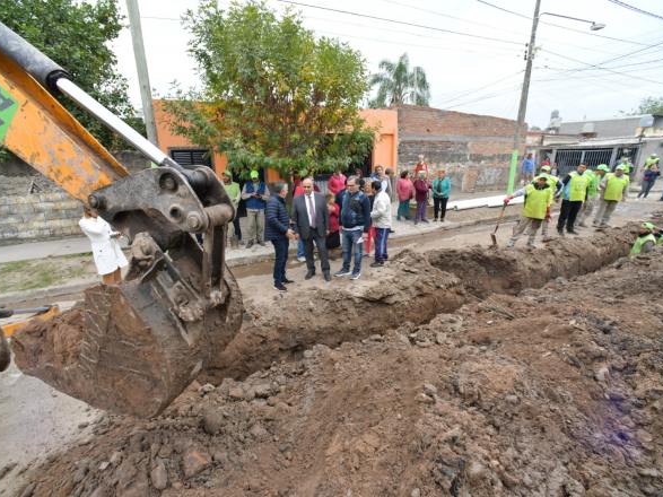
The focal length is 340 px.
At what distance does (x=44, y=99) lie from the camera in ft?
6.54

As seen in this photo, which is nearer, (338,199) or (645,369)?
(645,369)

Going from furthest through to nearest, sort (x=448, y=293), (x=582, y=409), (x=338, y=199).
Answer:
(x=338, y=199) → (x=448, y=293) → (x=582, y=409)

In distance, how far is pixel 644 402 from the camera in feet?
8.09

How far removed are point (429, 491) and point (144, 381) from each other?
1.67 meters

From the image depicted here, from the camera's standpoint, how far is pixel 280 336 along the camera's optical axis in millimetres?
3990

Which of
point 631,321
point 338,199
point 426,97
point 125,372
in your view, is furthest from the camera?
point 426,97

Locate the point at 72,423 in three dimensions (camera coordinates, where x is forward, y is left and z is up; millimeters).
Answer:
(3064, 2397, -1614)

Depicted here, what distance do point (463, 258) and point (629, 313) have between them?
2.51 m

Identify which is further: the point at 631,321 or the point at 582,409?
the point at 631,321

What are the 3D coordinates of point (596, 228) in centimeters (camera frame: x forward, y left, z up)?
(995, -757, 57)

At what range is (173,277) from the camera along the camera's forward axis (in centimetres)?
192

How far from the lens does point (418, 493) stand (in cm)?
176

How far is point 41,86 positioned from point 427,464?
321 cm

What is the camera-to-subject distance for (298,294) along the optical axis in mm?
4679

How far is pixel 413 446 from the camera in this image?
203 cm

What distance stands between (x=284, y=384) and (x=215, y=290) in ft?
4.88

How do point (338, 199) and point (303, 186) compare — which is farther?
point (338, 199)

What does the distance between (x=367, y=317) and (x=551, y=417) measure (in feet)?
7.75

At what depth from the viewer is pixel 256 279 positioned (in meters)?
6.68

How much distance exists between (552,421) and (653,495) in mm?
515

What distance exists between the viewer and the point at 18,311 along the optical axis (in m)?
3.87

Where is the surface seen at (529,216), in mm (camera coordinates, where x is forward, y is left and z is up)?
(7907, -4503, 738)
